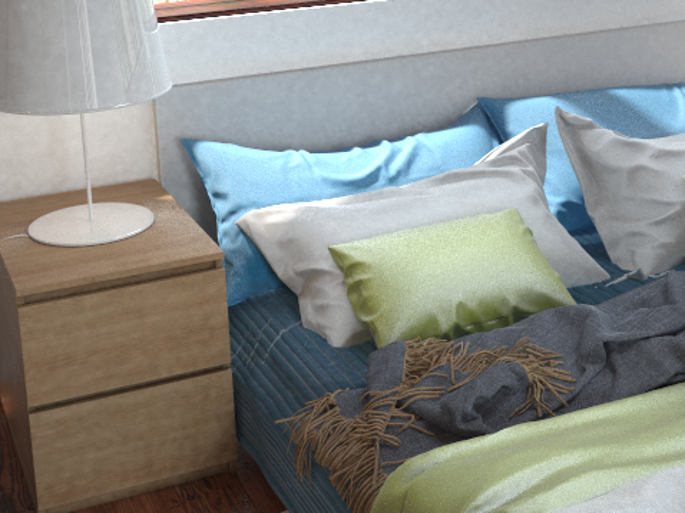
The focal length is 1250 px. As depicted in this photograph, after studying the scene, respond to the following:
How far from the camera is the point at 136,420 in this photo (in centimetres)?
273

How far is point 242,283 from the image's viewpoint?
117 inches

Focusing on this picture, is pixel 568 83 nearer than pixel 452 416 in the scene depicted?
No

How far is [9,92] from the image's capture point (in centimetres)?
262

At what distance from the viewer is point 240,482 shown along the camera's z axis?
284cm

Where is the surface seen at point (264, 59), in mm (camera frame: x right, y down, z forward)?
(-206, -515, 3252)

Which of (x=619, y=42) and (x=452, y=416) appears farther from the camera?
(x=619, y=42)

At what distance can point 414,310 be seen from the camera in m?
2.64

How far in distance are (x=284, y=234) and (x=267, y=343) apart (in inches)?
10.0

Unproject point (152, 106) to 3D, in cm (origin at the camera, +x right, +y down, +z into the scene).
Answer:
(-48, -38, 318)

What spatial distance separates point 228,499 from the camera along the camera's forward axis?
2.77 meters

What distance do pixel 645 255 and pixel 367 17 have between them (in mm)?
969

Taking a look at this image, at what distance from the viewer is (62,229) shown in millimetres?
2832

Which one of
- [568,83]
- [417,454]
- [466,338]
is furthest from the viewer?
[568,83]

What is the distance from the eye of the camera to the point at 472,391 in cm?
229

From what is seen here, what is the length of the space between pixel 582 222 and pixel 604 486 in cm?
142

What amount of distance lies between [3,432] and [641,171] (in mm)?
1662

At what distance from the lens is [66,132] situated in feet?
10.2

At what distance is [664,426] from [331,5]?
1577 millimetres

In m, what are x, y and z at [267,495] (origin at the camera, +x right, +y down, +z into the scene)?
(-0.16, 0.50, 2.78)

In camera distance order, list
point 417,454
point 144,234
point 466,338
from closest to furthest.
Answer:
point 417,454, point 466,338, point 144,234

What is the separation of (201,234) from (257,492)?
1.84 ft

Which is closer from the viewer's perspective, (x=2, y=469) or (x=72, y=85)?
(x=72, y=85)
